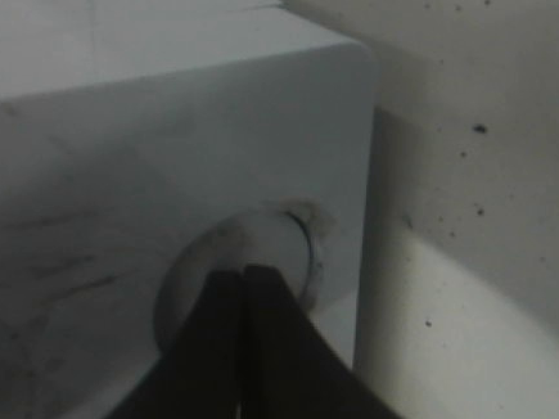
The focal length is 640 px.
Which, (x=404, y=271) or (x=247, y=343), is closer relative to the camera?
(x=247, y=343)

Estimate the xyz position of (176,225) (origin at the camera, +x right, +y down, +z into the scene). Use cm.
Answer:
(-1.8, 0.3, 11.3)

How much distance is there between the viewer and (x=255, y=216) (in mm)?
122

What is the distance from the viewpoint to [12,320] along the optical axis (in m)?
0.10

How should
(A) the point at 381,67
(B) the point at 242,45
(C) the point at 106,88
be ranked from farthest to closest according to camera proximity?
(A) the point at 381,67 → (B) the point at 242,45 → (C) the point at 106,88

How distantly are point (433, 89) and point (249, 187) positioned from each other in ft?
0.14

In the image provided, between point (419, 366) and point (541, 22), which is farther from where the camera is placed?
point (419, 366)

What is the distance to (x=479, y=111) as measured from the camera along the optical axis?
12.0 centimetres

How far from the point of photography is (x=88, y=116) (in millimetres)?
97

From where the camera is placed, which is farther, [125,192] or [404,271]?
[404,271]

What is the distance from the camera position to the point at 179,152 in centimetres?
10.7

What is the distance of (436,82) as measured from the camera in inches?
5.04

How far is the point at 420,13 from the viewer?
0.13 metres

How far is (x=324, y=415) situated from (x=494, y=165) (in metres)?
0.07

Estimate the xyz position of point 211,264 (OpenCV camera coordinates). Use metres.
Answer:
(-0.013, 0.010, 0.121)

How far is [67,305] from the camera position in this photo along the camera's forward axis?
0.344 ft

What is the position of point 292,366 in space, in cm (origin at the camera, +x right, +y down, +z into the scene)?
(0.2, 2.0, 8.5)

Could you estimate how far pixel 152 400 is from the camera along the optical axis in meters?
0.08

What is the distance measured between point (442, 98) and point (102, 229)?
0.07 meters

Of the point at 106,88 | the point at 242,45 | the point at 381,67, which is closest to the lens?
the point at 106,88

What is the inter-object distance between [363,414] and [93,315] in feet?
0.17

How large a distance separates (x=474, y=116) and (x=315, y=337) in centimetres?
5.5

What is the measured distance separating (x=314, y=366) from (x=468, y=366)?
6.5 cm
